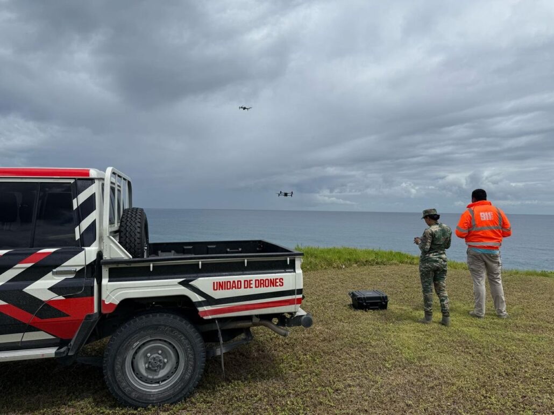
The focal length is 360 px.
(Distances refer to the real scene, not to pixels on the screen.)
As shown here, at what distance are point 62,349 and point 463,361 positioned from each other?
4.80 m

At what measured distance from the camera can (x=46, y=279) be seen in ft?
11.4

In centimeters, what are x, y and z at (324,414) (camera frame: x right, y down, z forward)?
(46, 204, 351)

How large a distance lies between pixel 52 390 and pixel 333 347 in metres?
3.54

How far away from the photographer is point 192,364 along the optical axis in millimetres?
3764

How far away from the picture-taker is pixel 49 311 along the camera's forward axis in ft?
11.5

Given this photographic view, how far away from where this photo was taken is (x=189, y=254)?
584 cm

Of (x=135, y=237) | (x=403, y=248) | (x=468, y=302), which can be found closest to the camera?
(x=135, y=237)

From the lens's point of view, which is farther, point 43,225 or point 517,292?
point 517,292

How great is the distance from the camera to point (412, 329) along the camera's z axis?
6.06 meters

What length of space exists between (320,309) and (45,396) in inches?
192

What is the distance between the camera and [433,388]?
159 inches

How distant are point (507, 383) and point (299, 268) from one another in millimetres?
2769

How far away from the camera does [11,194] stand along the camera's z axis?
11.7 feet

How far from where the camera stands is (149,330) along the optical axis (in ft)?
12.1

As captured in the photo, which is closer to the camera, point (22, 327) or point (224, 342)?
point (22, 327)

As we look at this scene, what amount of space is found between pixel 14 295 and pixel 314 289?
705 centimetres

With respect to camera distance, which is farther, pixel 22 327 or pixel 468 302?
pixel 468 302

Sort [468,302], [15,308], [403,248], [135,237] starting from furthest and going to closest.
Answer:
[403,248] > [468,302] > [135,237] > [15,308]

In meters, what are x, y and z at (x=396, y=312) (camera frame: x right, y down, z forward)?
(2.40, 2.11, 7.21)

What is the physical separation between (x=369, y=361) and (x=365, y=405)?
109cm

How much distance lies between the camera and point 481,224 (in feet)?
22.4

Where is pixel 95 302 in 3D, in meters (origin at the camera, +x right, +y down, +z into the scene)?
(-1.81, 0.95, 3.57)
